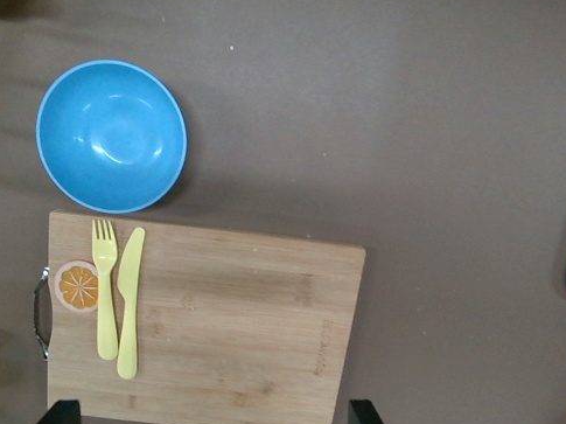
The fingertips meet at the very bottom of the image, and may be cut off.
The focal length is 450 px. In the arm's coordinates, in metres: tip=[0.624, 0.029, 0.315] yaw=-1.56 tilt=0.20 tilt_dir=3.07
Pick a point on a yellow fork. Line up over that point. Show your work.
Yellow fork: pixel (105, 292)
Spot straight below the gripper: (238, 212)
Error right in the image ≈ -0.141 m
Error up in the image ≈ -0.078 m
Image right, in the arm's axes = (cos(yaw), sin(yaw)) = (cos(-1.56), sin(-1.56)) = (0.011, -1.000)
Image up, in the arm's axes = (-sin(yaw), cos(yaw)) = (1.000, 0.011)
Move = error right · image right + error up · image up = -0.141 · (0.011, -1.000) + (-0.078) · (1.000, 0.011) = (-0.080, 0.140) m
Target = tip + move = (0.624, 0.029) + (-0.080, 0.140) = (0.544, 0.169) m
Distance to move = √((-0.080)² + 0.140²) = 0.161 m
Lined up before the move (within 0.02 m)? 0.161 ≥ 0.02, so no
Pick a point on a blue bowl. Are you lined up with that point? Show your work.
Blue bowl: pixel (112, 134)
Spot straight below the gripper: (238, 212)
Error right in the image ≈ -0.121 m
Error up in the image ≈ 0.082 m
Image right, in the arm's axes = (cos(yaw), sin(yaw)) = (cos(-1.56), sin(-1.56)) = (0.011, -1.000)
Image up, in the arm's axes = (-sin(yaw), cos(yaw)) = (1.000, 0.011)
Move = error right · image right + error up · image up = -0.121 · (0.011, -1.000) + 0.082 · (1.000, 0.011) = (0.081, 0.122) m
Target = tip + move = (0.624, 0.029) + (0.081, 0.122) = (0.705, 0.151) m
Distance to move = √(0.081² + 0.122²) = 0.146 m
Lined up (within 0.02 m)? 0.146 ≥ 0.02, so no
